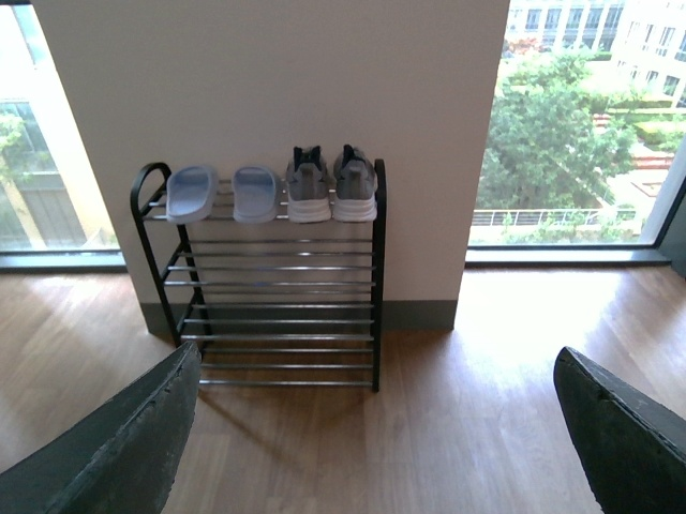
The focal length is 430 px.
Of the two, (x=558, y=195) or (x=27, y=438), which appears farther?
(x=558, y=195)

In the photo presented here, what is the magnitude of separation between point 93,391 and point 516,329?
3.767 feet

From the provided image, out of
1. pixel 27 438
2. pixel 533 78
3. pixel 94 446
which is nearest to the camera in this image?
pixel 94 446

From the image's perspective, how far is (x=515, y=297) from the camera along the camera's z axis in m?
1.36

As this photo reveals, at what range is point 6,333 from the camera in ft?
4.14

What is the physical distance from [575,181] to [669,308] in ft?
1.61

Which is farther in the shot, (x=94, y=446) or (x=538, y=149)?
(x=538, y=149)

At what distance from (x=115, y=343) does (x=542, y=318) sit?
4.115 ft

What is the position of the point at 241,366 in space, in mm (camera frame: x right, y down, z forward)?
(-258, 266, 1085)

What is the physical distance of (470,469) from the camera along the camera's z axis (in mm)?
871

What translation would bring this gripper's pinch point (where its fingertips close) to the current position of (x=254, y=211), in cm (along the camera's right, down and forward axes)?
(-17.5, -11.9, 70.7)

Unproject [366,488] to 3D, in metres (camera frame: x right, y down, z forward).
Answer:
(0.045, 0.449, 0.840)

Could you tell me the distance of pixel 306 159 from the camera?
2.643ft

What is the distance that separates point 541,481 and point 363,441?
1.201 feet

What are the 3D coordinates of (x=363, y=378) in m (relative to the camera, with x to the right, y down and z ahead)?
(0.052, 0.292, 1.072)

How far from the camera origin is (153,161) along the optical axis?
36.26 inches

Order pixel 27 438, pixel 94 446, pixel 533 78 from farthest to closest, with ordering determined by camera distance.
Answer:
pixel 533 78, pixel 27 438, pixel 94 446

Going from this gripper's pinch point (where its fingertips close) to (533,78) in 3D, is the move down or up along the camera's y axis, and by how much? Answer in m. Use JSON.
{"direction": "up", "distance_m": 0.561}

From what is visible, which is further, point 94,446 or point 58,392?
point 58,392

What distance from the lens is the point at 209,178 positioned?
84.9cm

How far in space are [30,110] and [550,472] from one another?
1.69 m

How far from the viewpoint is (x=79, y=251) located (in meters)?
1.55

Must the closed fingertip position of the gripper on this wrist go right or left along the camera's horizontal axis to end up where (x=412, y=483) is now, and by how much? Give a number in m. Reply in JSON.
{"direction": "right", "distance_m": 0.130}

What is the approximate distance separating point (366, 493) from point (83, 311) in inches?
41.95

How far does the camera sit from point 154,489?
80 millimetres

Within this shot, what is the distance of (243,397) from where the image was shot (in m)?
1.02

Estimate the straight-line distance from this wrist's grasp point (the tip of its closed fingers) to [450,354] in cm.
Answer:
109.9
